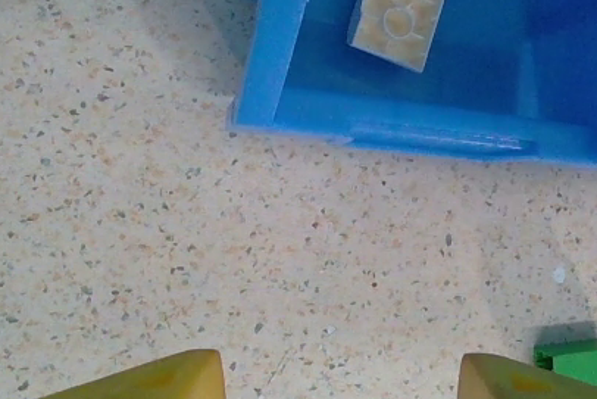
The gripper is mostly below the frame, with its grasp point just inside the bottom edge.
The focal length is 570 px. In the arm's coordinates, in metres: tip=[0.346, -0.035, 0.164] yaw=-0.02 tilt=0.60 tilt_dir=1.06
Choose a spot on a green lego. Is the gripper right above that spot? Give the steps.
Green lego: at (591, 361)
Going straight down, the gripper lands at: (229, 272)
Error right in the picture ≈ 0.168 m
Error up in the picture ≈ -0.046 m
Picture right, in the arm's axes = (cos(yaw), sin(yaw)) = (cos(-0.02), sin(-0.02)) = (1.000, -0.020)
Picture up, in the arm's axes = (-sin(yaw), cos(yaw)) = (0.020, 1.000)
Move = error right · picture right + error up · picture up = 0.168 · (1.000, -0.020) + (-0.046) · (0.020, 1.000) = (0.167, -0.049) m
Goal = tip + move = (0.346, -0.035) + (0.167, -0.049) = (0.513, -0.084) m
Length of the move = √(0.167² + (-0.049)²) = 0.174 m
Lined up (within 0.02 m)? 0.174 ≥ 0.02, so no
